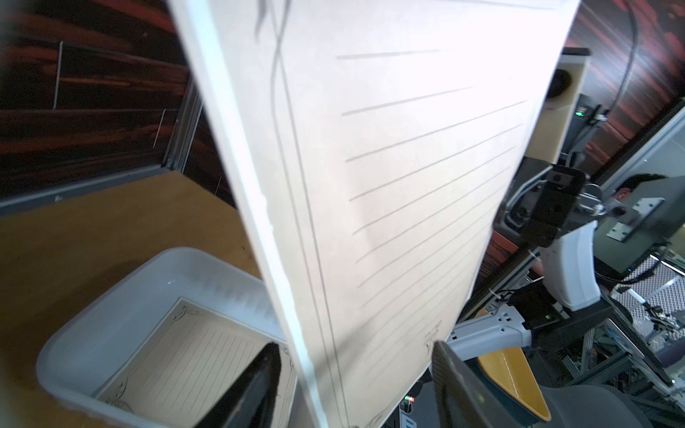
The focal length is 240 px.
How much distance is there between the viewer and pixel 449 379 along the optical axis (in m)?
0.07

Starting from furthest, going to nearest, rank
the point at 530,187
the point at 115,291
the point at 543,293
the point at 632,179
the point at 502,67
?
the point at 632,179 > the point at 543,293 > the point at 115,291 > the point at 530,187 > the point at 502,67

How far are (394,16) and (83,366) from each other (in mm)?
480

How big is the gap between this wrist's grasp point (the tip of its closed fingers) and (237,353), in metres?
0.42

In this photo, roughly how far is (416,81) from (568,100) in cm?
16.9

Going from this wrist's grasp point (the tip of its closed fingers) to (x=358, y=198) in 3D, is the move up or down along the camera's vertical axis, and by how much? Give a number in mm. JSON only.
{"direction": "up", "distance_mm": 56}

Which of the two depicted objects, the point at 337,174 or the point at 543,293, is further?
the point at 543,293

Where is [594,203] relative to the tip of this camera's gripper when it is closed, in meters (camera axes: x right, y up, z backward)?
(0.210, 0.062, -0.111)

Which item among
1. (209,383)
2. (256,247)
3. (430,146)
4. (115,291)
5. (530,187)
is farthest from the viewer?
(209,383)

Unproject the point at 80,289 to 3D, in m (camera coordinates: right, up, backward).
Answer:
(-0.417, -0.105, -0.369)

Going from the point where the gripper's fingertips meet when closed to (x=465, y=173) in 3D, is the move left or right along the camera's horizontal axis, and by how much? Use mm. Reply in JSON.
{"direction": "right", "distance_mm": 52}

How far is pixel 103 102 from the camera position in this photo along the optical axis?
454mm

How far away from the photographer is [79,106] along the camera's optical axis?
42.2 centimetres

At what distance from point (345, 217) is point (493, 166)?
0.303 feet

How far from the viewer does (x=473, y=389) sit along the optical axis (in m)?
0.07

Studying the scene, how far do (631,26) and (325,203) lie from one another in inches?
32.03

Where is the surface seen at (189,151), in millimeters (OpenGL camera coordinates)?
(-466, 177, -692)

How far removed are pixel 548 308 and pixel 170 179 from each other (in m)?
0.90

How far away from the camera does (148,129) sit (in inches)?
22.65

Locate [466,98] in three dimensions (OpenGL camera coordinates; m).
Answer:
(0.045, 0.043, -0.094)

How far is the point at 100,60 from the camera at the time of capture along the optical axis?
41.1 centimetres

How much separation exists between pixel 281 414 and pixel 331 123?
1.563 ft

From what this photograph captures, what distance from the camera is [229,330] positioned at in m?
0.44

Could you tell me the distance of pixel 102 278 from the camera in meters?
0.39

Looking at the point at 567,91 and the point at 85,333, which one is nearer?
the point at 567,91

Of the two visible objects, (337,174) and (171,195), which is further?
(171,195)

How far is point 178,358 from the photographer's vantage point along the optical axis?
14.52 inches
